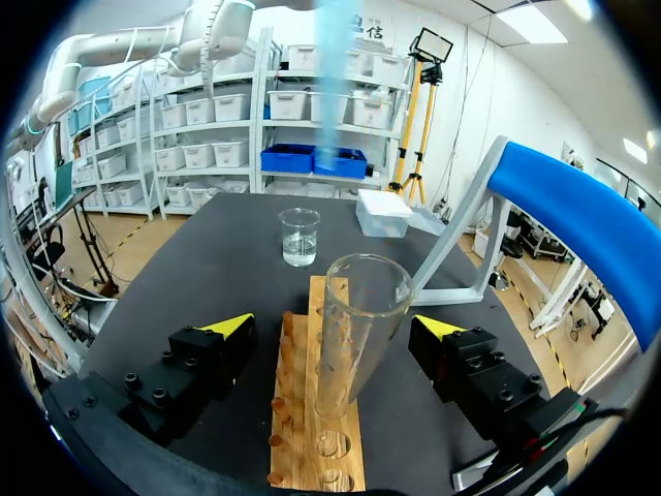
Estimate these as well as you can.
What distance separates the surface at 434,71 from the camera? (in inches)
49.7 in

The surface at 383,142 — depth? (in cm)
205.4 cm

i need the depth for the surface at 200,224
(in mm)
449 mm

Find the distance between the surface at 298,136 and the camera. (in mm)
2032 mm

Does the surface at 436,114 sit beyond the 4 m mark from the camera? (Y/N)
N

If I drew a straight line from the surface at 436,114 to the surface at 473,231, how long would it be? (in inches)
58.8 in

